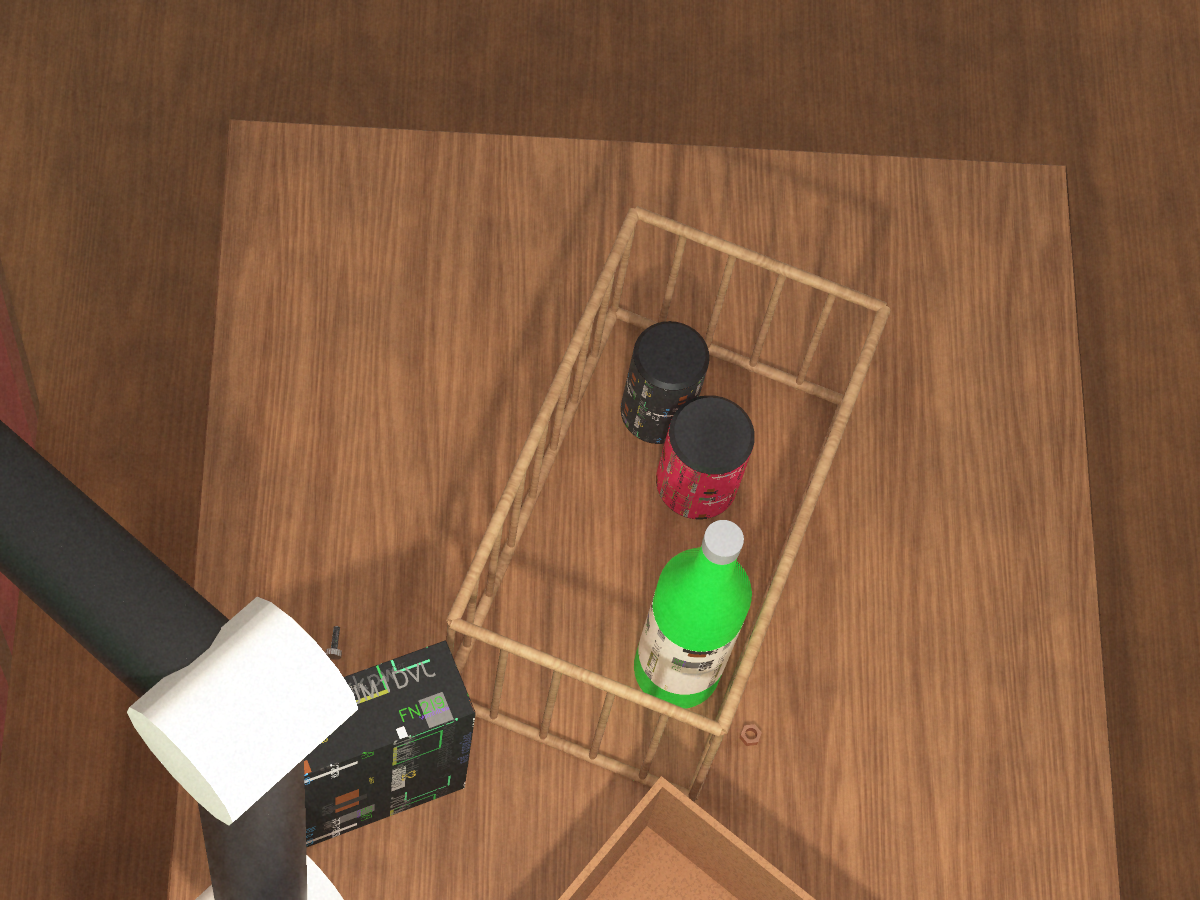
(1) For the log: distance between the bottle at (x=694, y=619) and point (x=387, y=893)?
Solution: Roughly 1.2 feet.
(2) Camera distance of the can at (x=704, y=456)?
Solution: The can at (x=704, y=456) sits about 7.0 feet away.
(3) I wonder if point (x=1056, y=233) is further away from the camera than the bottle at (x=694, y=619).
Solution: yes
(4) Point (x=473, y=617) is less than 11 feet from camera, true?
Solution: yes
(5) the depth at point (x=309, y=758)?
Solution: Depth: 6.3 feet.
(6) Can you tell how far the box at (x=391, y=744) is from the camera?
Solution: Around 6.3 feet.
